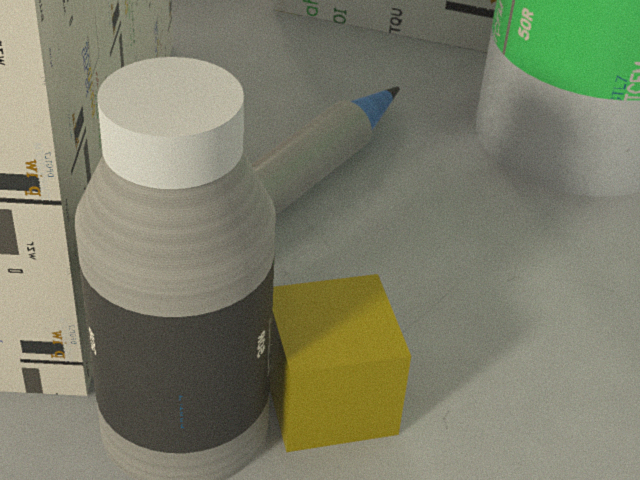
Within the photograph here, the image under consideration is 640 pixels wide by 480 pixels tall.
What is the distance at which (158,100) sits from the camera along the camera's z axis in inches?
8.59

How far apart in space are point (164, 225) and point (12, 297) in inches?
2.67

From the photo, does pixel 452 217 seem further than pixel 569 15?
Yes

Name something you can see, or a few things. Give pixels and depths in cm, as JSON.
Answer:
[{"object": "bottle", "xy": [177, 274], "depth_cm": 22.4}]

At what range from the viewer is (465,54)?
1.455 ft

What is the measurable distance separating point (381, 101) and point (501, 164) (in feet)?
0.162

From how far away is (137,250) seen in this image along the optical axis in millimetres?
223

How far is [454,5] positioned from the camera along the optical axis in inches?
17.14

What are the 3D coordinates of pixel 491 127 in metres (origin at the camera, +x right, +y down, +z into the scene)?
(0.062, -0.041, 0.385)

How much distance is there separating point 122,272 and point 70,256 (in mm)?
41

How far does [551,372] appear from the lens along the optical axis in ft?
1.013

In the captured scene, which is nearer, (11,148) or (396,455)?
(11,148)

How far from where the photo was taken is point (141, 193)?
8.64 inches

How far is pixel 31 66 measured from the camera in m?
0.224

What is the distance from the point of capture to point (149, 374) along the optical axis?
9.57 inches

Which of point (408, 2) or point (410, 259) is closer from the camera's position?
point (410, 259)

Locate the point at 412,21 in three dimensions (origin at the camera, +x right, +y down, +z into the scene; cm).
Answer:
(3.9, -9.1, 44.5)
